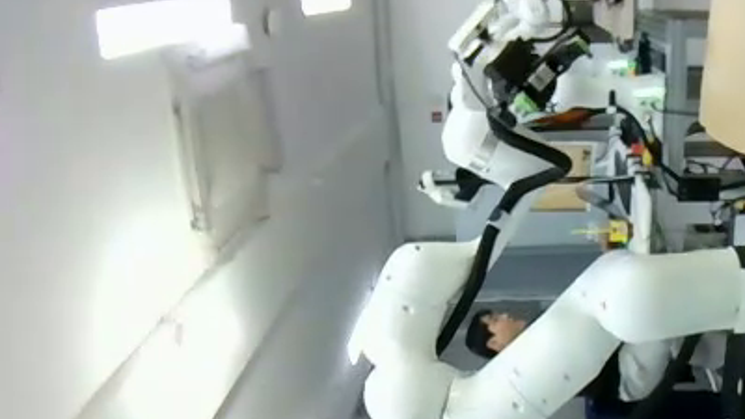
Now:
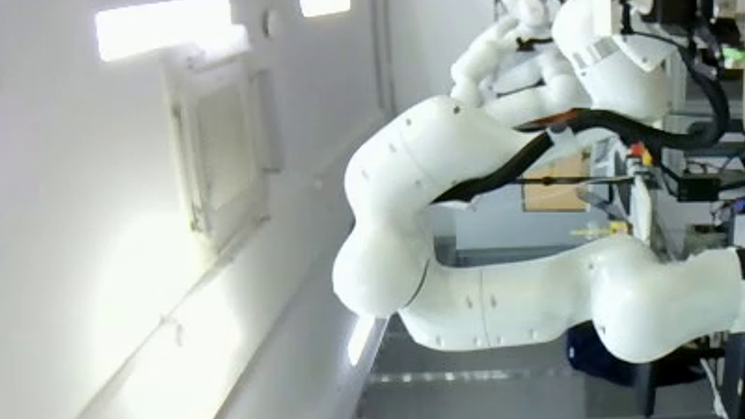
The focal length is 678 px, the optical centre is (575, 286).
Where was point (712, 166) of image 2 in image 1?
[712, 166]
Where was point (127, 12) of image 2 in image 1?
[127, 10]
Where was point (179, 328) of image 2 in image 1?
[179, 327]
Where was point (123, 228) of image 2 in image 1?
[123, 226]
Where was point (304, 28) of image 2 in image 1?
[305, 27]
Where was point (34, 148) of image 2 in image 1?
[34, 146]
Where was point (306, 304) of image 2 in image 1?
[305, 304]
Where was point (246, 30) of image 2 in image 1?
[247, 29]
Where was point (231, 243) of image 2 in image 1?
[231, 241]
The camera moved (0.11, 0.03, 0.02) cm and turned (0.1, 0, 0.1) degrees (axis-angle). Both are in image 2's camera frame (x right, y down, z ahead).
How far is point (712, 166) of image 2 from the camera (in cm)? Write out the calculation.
Match in image 1: (712, 166)
Lens distortion: small
Corrected for the turn = (712, 166) rotated by (-0.1, 0, -0.1) degrees = (712, 167)
Disparity in y = 167 − 166 = 1 px, too small to triangulate
Estimated depth ≈ 249.6 cm
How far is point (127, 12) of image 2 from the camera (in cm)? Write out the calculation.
Match in image 1: (127, 10)
Lens distortion: too large to triangulate
Estimated depth ≈ 194.2 cm
